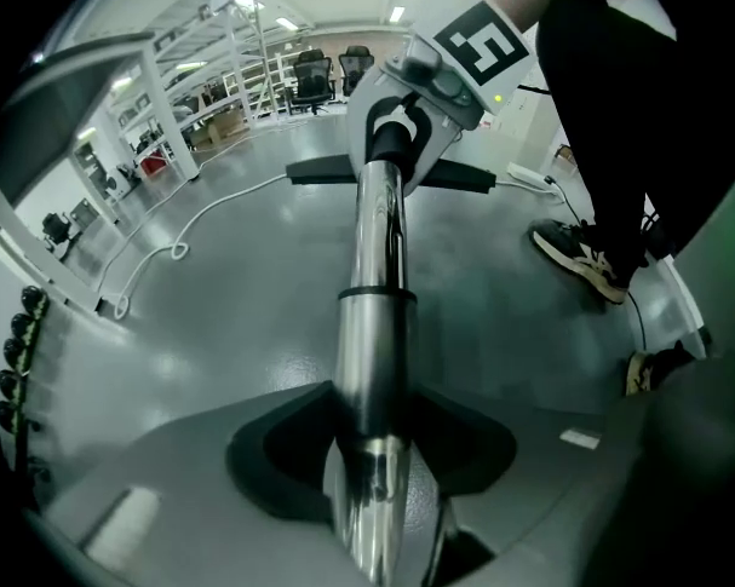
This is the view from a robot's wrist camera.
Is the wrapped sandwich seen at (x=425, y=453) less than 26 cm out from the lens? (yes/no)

can't see any wrapped sandwich

